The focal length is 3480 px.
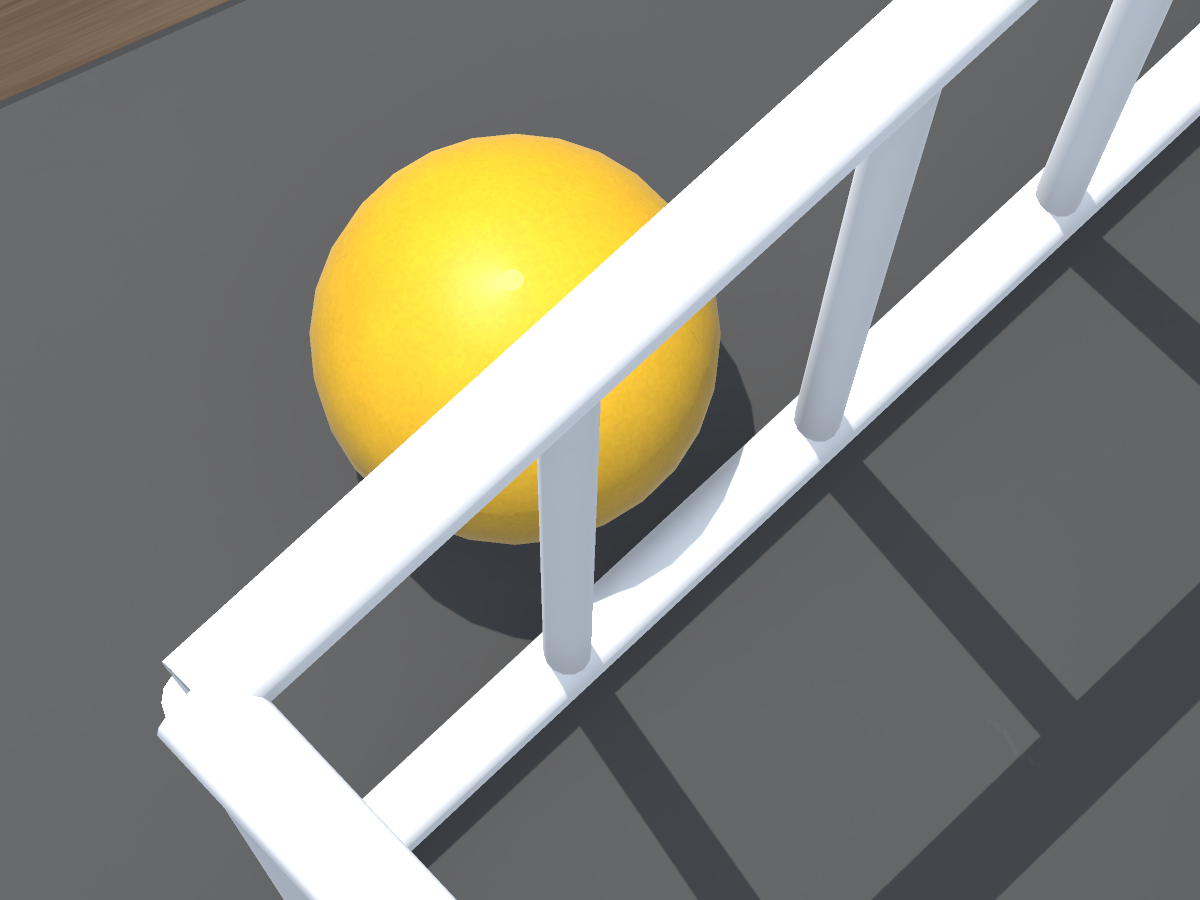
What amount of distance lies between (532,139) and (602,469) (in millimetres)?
50

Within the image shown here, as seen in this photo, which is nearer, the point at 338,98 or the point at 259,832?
the point at 259,832

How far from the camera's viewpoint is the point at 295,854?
1.146 ft

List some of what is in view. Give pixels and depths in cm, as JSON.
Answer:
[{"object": "ball", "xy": [479, 290], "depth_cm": 48.5}]

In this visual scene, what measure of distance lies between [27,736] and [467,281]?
10.6 cm

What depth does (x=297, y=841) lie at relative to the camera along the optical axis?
0.349m

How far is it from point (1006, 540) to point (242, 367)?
0.122 metres

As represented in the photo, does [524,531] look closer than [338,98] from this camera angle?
Yes

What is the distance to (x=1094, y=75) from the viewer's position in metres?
0.483

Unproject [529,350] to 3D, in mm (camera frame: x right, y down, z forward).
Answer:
(-7, -10, 362)

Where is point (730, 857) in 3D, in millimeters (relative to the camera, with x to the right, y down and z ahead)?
(20, 62, 526)

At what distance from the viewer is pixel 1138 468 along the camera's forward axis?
54.2 centimetres

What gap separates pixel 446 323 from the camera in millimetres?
485

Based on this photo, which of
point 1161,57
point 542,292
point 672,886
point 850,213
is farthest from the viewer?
point 1161,57

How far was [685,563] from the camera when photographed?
1.722 feet

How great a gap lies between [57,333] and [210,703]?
20.4 centimetres

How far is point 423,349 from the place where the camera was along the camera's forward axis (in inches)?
19.15

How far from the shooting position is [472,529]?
503 millimetres
